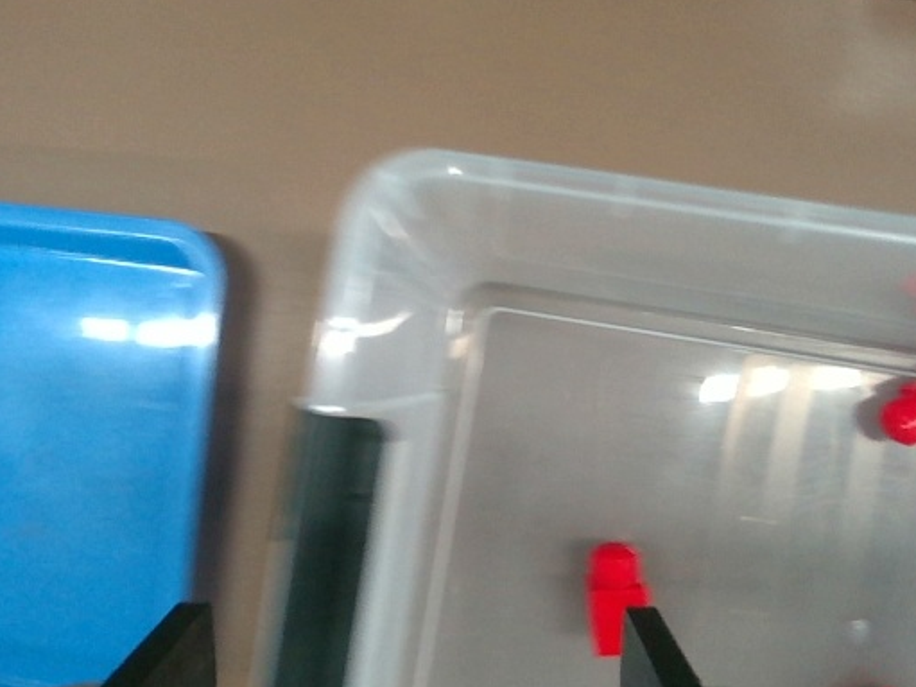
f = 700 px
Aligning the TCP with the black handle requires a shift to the left.
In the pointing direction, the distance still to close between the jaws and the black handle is 9.0 centimeters.
